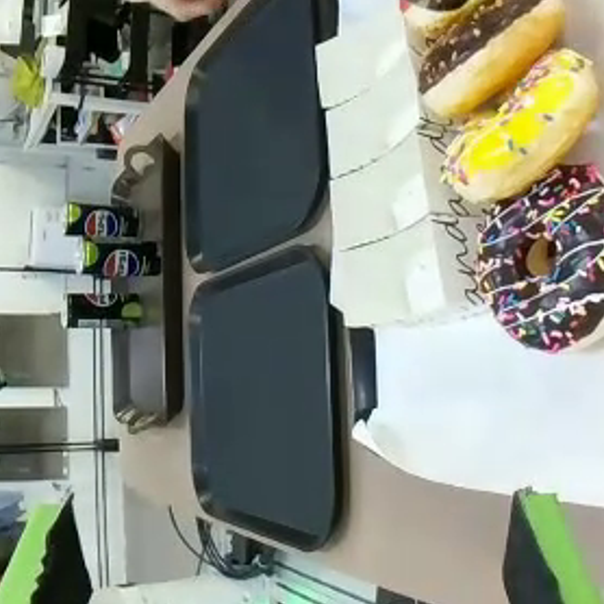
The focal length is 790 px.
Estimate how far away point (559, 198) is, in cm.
34.4
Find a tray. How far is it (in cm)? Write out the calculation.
Pixel: (261, 322)
Edges: (266, 259), (266, 535)
Apparent size = 535 - 259 = 276 px
Actual size: about 24.6 cm
Depth = focal length * actual size / apparent size = 790 * 24.6 / 276 = 70.4 cm
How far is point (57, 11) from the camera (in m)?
2.951
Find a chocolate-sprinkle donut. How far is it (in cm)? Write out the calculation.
Pixel: (546, 253)
Edges: (545, 177), (554, 351)
Apparent size = sqrt((554 - 545)^2 + (351 - 177)^2) = 174 px
Actual size: about 8.0 cm
Depth = focal length * actual size / apparent size = 790 * 8.0 / 174 = 36.3 cm
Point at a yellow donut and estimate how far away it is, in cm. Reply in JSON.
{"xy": [513, 144], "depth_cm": 33.9}
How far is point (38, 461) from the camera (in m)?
3.620
